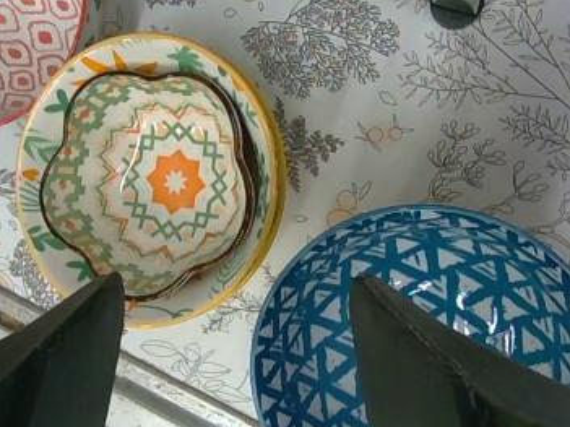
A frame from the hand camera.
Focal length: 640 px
Depth estimate for pixel column 356, row 239, please.
A) 489mm
B) 225mm
B
Depth estimate for pixel column 275, row 416, please.
A) 421mm
B) 229mm
C) 124mm
B
Depth estimate for pixel column 187, row 12, please.
A) 80mm
B) 321mm
C) 160mm
D) 643mm
B
Depth estimate for pixel column 302, row 353, please.
A) 413mm
B) 249mm
B
Depth estimate for pixel column 561, row 88, please.
A) 129mm
B) 280mm
B
